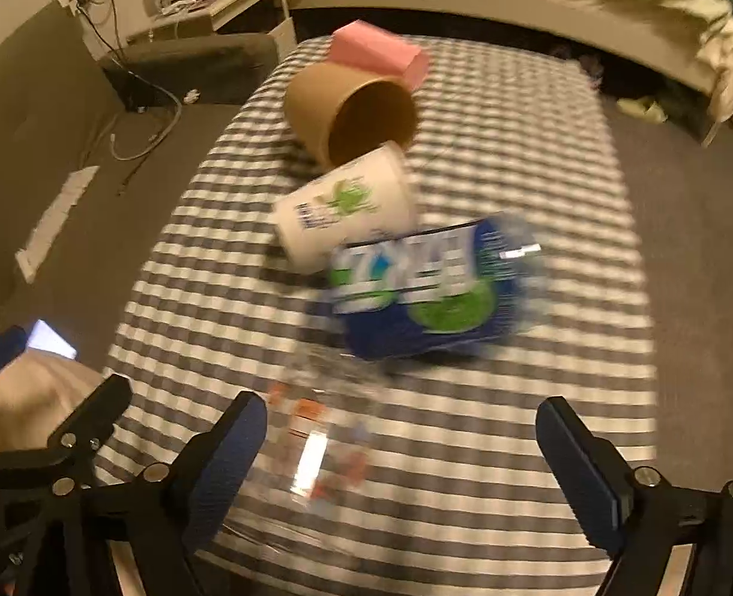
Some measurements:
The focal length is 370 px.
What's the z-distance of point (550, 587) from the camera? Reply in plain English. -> Point (550, 587) is at a depth of 14.7 centimetres.
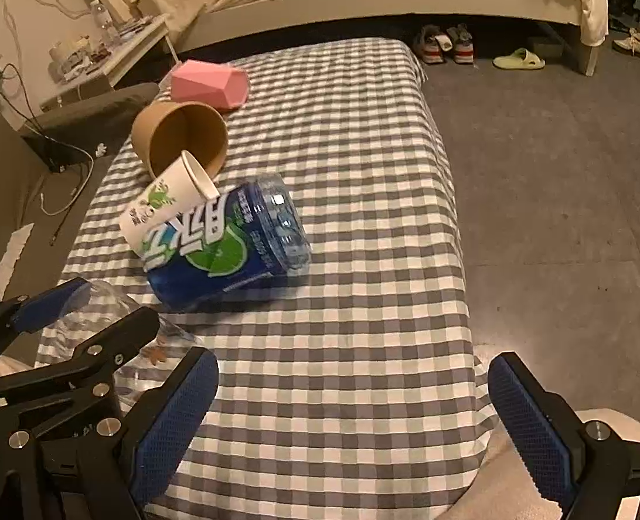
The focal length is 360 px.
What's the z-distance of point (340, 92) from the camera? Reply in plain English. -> Point (340, 92) is at a depth of 39.1 centimetres.
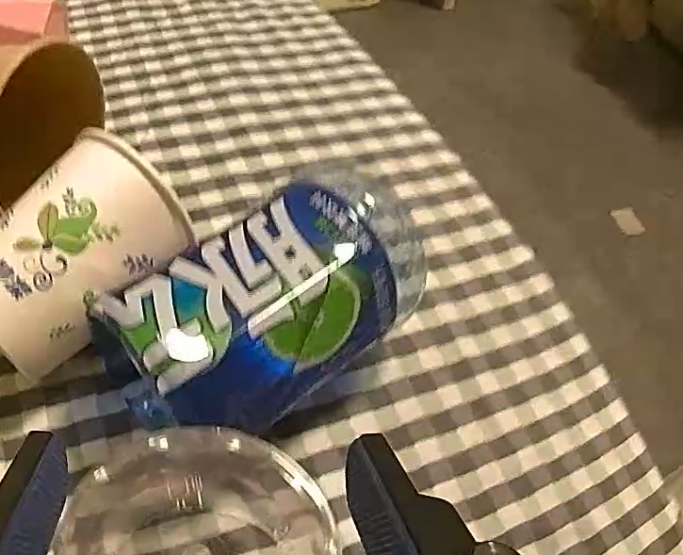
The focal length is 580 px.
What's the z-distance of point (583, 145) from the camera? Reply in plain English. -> Point (583, 145) is at a depth of 132.9 centimetres.
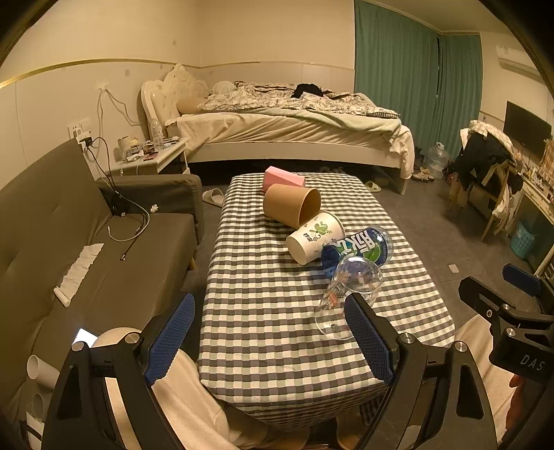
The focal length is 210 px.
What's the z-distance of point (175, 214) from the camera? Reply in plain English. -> Point (175, 214) is at a depth of 83.6 centimetres.
